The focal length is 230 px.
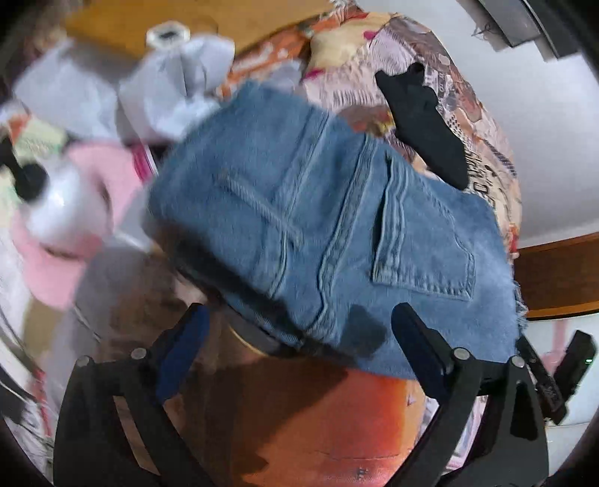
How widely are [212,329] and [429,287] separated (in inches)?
6.12

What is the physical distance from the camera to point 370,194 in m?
0.161

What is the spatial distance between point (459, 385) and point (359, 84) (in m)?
0.298

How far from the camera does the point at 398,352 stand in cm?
12.2

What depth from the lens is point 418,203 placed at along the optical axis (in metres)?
0.184

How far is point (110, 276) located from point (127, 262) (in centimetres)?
1.7

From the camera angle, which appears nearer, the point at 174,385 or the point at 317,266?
the point at 174,385

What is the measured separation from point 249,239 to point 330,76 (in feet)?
0.708

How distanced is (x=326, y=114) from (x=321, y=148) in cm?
4.1

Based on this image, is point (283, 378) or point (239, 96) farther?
point (239, 96)

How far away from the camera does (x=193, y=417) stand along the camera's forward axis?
0.093 metres

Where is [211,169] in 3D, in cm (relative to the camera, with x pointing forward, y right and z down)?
(11.5, -4.9, -3.9)

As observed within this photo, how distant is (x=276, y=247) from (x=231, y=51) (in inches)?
8.75

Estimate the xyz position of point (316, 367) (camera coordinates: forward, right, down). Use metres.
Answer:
(0.123, 0.010, 0.075)

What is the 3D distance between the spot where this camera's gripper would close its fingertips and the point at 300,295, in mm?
11

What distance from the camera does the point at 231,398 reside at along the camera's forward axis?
104 mm

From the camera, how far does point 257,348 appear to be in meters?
0.125

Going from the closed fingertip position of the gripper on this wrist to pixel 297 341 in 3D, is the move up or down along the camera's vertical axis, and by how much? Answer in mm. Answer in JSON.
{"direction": "down", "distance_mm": 22}

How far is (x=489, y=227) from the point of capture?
0.772 ft

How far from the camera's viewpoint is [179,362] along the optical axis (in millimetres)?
73

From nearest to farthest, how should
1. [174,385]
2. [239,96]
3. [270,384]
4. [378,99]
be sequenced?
[174,385] → [270,384] → [239,96] → [378,99]

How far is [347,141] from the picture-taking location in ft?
0.570

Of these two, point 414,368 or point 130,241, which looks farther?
point 130,241

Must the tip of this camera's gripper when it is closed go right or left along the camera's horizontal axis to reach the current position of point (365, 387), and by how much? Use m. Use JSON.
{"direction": "right", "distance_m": 0.041}

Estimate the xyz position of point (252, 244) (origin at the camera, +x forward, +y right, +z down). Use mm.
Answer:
(118, -25, 2)

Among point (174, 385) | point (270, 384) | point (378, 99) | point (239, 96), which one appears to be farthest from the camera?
point (378, 99)

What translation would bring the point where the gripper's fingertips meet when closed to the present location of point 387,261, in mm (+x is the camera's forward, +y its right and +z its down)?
(15, 58, -22)
